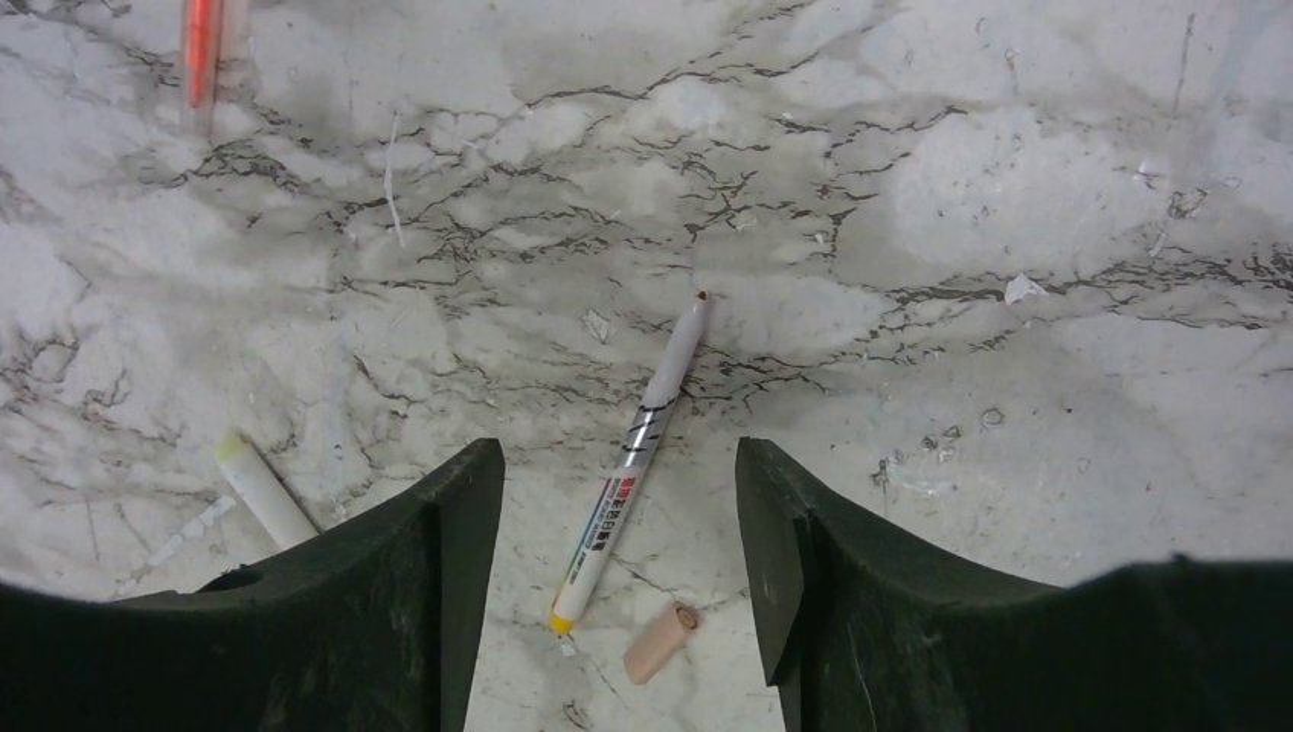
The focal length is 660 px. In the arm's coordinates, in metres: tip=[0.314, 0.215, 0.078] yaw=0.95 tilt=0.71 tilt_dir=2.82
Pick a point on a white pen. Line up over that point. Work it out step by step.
White pen: pixel (644, 435)
Going straight down, the gripper lands at: (672, 392)
Error right in the image: about -0.009 m
Error up in the image: about -0.014 m
Image right, in the arm's axes = (cos(yaw), sin(yaw)) = (cos(0.95), sin(0.95)) = (0.582, 0.813)
Image up, in the arm's axes = (-sin(yaw), cos(yaw)) = (-0.813, 0.582)
Move = error right * image right + error up * image up = -0.009 * (0.582, 0.813) + (-0.014) * (-0.813, 0.582) = (0.006, -0.015) m
New position = tip + move = (0.314, 0.215) + (0.006, -0.015) = (0.320, 0.200) m
Length of the move = sqrt(0.006^2 + (-0.015)^2) = 0.016 m
Lined up already (within 0.02 m)? 0.016 < 0.02, so yes
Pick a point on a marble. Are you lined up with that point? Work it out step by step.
Marble: pixel (828, 159)
Going straight down, the gripper lands at: (672, 392)
Error right in the image: about 0.044 m
Error up in the image: about 0.068 m
Image right, in the arm's axes = (cos(yaw), sin(yaw)) = (cos(0.95), sin(0.95)) = (0.582, 0.813)
Image up, in the arm's axes = (-sin(yaw), cos(yaw)) = (-0.813, 0.582)
Move = error right * image right + error up * image up = 0.044 * (0.582, 0.813) + 0.068 * (-0.813, 0.582) = (-0.030, 0.075) m
New position = tip + move = (0.314, 0.215) + (-0.030, 0.075) = (0.284, 0.290) m
Length of the move = sqrt((-0.030)^2 + 0.075^2) = 0.081 m
Lined up (within 0.02 m)? 0.081 >= 0.02, so no
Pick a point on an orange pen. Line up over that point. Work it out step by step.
Orange pen: pixel (200, 38)
Going straight down, the gripper lands at: (672, 392)
Error right in the image: about -0.159 m
Error up in the image: about 0.111 m
Image right, in the arm's axes = (cos(yaw), sin(yaw)) = (cos(0.95), sin(0.95)) = (0.582, 0.813)
Image up, in the arm's axes = (-sin(yaw), cos(yaw)) = (-0.813, 0.582)
Move = error right * image right + error up * image up = -0.159 * (0.582, 0.813) + 0.111 * (-0.813, 0.582) = (-0.183, -0.065) m
New position = tip + move = (0.314, 0.215) + (-0.183, -0.065) = (0.131, 0.150) m
Length of the move = sqrt((-0.183)^2 + (-0.065)^2) = 0.194 m
Lined up already (within 0.02 m)? 0.194 >= 0.02, so no
